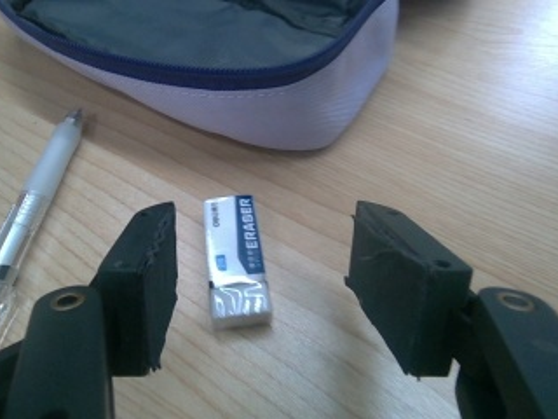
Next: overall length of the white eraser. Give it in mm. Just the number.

44

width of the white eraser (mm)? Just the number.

17

